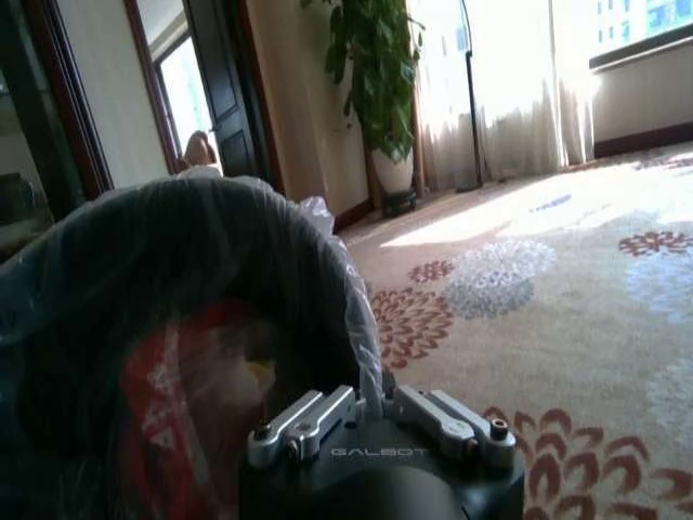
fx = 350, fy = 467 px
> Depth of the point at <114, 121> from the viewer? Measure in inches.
The depth is 78.7 in.
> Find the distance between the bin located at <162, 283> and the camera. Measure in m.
That's 0.223 m.
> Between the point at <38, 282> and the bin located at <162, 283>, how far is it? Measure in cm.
6.1 cm
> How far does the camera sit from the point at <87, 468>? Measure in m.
The depth is 0.203 m.
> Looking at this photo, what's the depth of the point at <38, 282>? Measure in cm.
Estimated at 19.4 cm.
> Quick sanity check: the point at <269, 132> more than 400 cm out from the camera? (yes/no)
no
